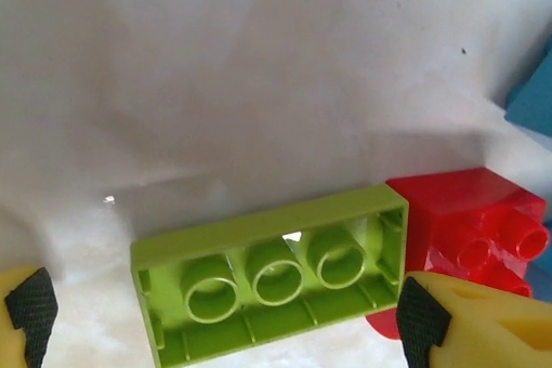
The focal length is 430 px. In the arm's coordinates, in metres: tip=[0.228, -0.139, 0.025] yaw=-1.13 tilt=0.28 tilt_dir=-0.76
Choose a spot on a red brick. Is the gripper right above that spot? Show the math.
Red brick: at (467, 234)
Spot straight below the gripper: (221, 282)
Offset right in the image ≈ 0.054 m
Offset up in the image ≈ 0.011 m
Image right, in the arm's axes = (cos(yaw), sin(yaw)) = (cos(-1.13), sin(-1.13)) = (0.427, -0.904)
Image up, in the arm's axes = (-sin(yaw), cos(yaw)) = (0.904, 0.427)
Move = offset right × image right + offset up × image up = 0.054 × (0.427, -0.904) + 0.011 × (0.904, 0.427) = (0.033, -0.044) m
Target = tip + move = (0.228, -0.139) + (0.033, -0.044) = (0.261, -0.183) m
Distance to move = √(0.033² + (-0.044)²) = 0.055 m
Lined up (within 0.02 m)? 0.055 ≥ 0.02, so no
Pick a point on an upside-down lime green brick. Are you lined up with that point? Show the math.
Upside-down lime green brick: at (272, 274)
Spot straight below the gripper: (221, 282)
Offset right in the image ≈ 0.014 m
Offset up in the image ≈ -0.003 m
Image right, in the arm's axes = (cos(yaw), sin(yaw)) = (cos(-1.13), sin(-1.13)) = (0.427, -0.904)
Image up, in the arm's axes = (-sin(yaw), cos(yaw)) = (0.904, 0.427)
Move = offset right × image right + offset up × image up = 0.014 × (0.427, -0.904) + (-0.003) × (0.904, 0.427) = (0.003, -0.014) m
Target = tip + move = (0.228, -0.139) + (0.003, -0.014) = (0.231, -0.153) m
Distance to move = √(0.003² + (-0.014)²) = 0.014 m
Lined up (within 0.02 m)? 0.014 < 0.02, so yes
